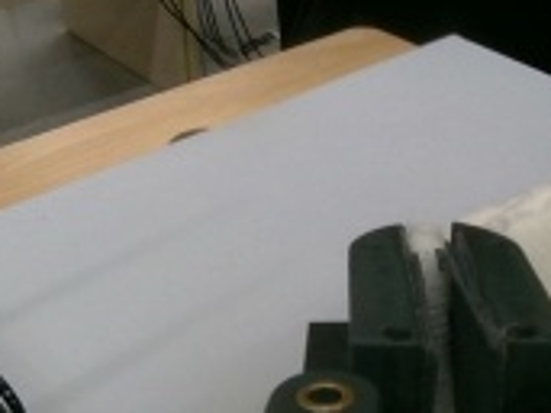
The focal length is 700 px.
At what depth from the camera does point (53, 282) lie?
0.355 m

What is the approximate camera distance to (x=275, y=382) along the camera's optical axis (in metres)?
0.299

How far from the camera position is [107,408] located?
0.291 meters

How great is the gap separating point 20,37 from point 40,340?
197.2cm

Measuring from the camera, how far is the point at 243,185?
16.58 inches

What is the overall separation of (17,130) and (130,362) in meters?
1.500

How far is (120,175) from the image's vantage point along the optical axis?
43.0 cm

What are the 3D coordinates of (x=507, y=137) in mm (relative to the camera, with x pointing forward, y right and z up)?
(468, 159, 48)

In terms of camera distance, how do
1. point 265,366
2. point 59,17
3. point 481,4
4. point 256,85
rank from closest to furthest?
point 265,366 → point 256,85 → point 481,4 → point 59,17

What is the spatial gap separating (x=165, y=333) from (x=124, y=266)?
0.054 m

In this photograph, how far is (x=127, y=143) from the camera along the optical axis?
0.497 m

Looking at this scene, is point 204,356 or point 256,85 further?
point 256,85

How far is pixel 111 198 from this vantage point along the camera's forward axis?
1.350 ft

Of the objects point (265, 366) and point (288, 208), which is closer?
point (265, 366)

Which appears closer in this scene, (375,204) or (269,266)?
(269,266)

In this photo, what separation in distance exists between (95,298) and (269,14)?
169.7cm

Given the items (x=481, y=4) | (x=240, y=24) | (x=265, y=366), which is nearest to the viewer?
(x=265, y=366)

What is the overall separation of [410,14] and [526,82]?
3.257 ft

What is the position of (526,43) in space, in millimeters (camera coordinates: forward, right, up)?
(1260, 464, 300)

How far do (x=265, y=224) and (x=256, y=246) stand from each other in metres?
0.020

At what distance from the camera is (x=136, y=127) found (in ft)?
1.689

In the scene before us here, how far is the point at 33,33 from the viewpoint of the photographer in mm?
2135

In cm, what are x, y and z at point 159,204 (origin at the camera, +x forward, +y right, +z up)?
(40.5, -6.4, 0.0)
